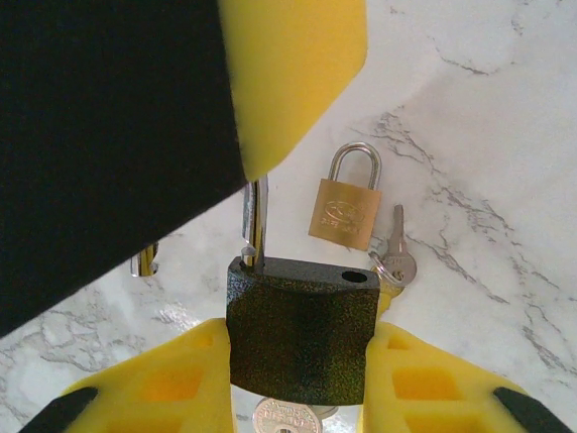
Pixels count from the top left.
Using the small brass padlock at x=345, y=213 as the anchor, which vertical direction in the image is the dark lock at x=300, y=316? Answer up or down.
down

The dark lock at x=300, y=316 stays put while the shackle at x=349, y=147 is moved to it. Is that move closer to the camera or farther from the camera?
closer

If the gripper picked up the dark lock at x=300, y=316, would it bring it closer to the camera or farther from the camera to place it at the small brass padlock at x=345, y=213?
farther

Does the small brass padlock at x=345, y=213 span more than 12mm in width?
yes

